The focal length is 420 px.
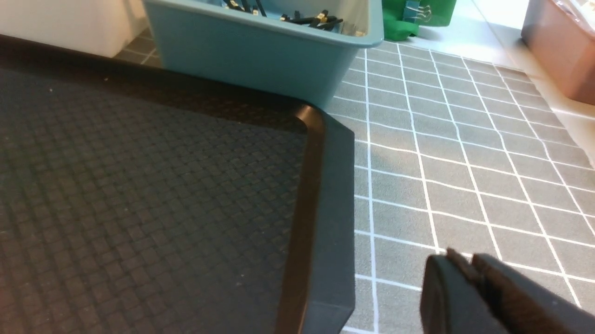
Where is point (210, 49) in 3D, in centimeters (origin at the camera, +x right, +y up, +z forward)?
(-8.7, 11.5, 38.6)

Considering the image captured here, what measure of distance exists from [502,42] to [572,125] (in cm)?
29.6

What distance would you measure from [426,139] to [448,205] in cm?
10.2

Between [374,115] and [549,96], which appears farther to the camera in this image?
[549,96]

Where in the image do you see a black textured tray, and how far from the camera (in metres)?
(139, 185), 0.289 metres

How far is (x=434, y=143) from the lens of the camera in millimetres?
427

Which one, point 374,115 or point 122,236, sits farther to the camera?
point 374,115

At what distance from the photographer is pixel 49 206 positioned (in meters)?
0.260

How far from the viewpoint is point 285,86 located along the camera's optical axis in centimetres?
41.0

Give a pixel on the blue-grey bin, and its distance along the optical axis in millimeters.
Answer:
[261, 55], 382 millimeters

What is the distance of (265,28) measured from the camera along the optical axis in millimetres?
351

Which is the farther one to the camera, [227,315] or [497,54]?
[497,54]

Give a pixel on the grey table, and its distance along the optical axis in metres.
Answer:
(465, 163), 0.409 metres

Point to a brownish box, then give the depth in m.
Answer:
(563, 46), 0.637 m

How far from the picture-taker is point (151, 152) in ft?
1.051

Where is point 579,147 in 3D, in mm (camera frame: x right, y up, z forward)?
(318, 32, 492)

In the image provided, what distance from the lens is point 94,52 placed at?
0.409 metres

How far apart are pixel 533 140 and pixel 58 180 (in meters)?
0.467

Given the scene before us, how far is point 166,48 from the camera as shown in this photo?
1.292 ft

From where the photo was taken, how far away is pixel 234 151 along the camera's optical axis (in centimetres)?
34.3

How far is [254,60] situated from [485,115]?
29.0 cm
